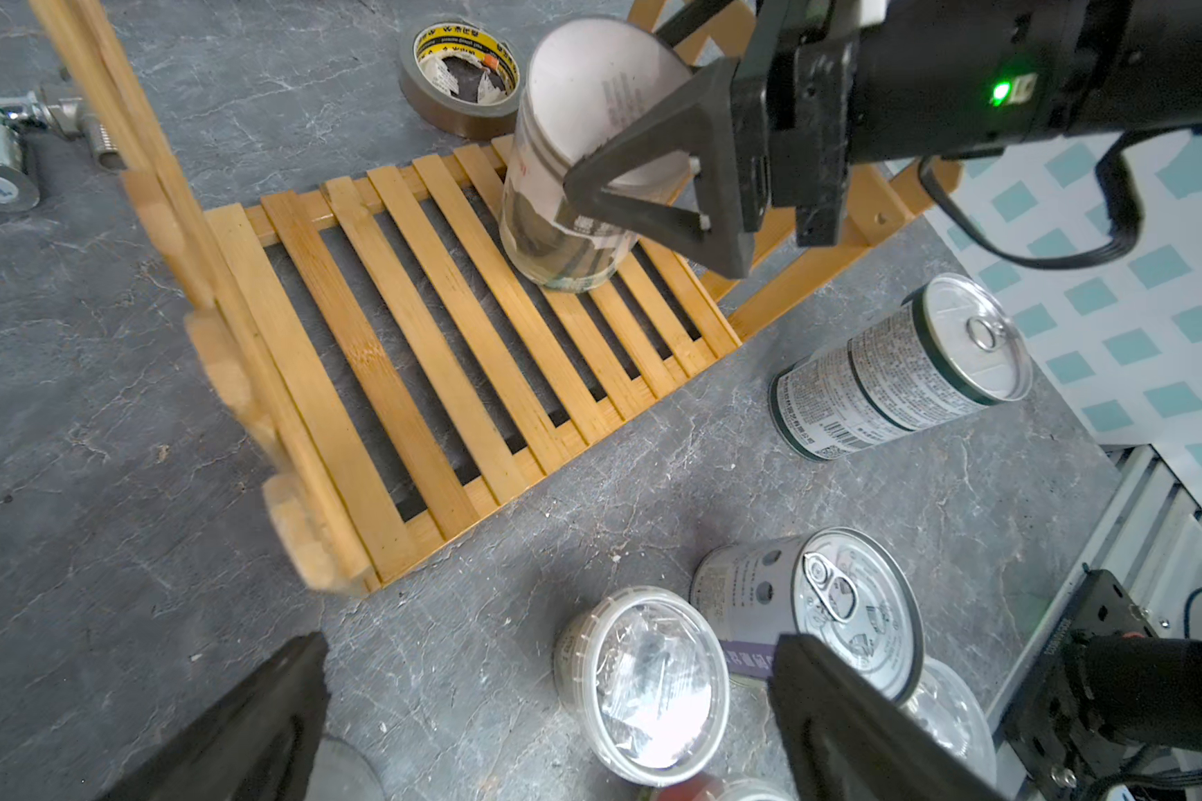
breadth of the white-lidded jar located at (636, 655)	7.0 cm
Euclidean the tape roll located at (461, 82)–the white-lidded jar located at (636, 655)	38.6 cm
